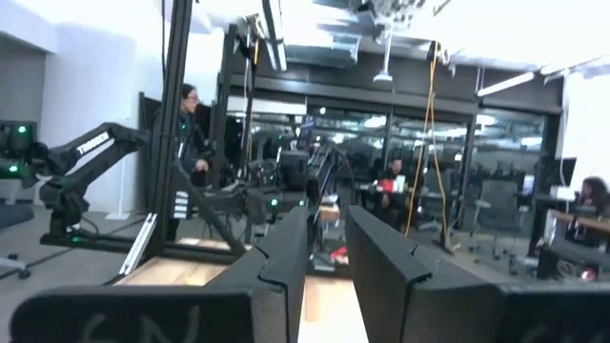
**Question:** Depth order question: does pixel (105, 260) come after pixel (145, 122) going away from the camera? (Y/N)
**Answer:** N

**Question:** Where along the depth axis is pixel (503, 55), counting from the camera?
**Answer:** around 4.27 meters

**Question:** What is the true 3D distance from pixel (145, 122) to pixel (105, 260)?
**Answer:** around 3.74 meters

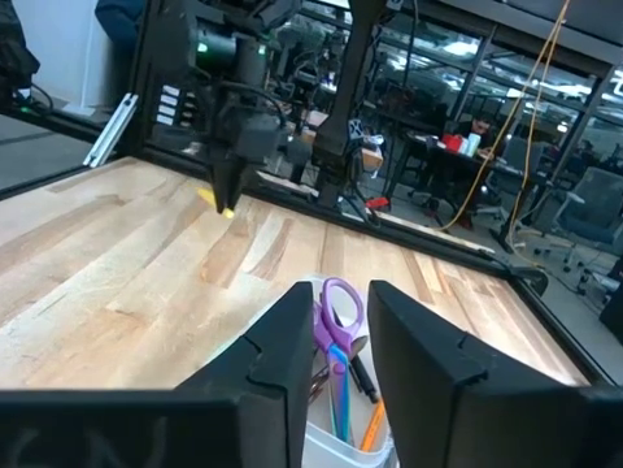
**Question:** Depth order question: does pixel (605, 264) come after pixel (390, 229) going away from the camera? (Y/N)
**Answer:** Y

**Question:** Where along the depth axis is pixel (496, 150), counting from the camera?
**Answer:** around 3.99 meters

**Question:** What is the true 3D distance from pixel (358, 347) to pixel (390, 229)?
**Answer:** around 0.40 meters

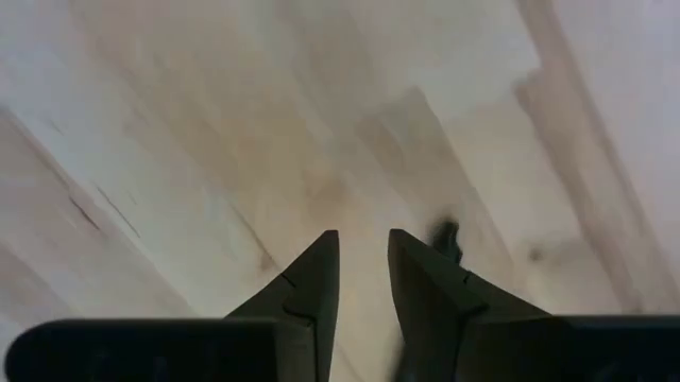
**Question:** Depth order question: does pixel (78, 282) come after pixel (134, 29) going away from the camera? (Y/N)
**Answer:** Y

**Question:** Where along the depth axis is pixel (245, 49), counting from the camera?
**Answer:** around 0.12 meters

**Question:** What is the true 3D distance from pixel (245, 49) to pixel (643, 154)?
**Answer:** around 0.16 meters

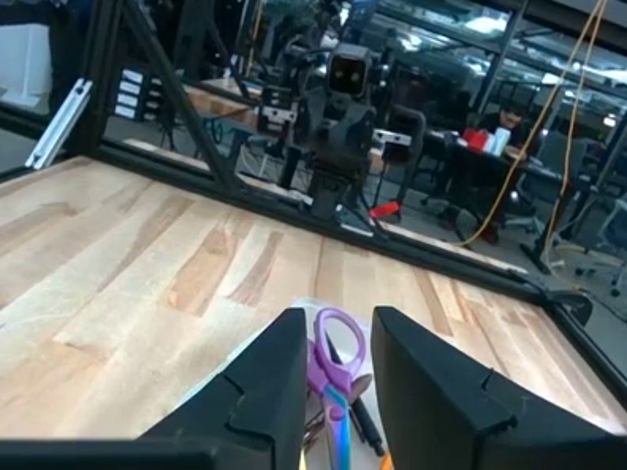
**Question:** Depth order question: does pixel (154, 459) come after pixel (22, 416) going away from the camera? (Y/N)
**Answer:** N

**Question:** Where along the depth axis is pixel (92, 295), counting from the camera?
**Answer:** around 0.42 meters

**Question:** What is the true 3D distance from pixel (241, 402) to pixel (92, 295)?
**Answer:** around 0.40 meters

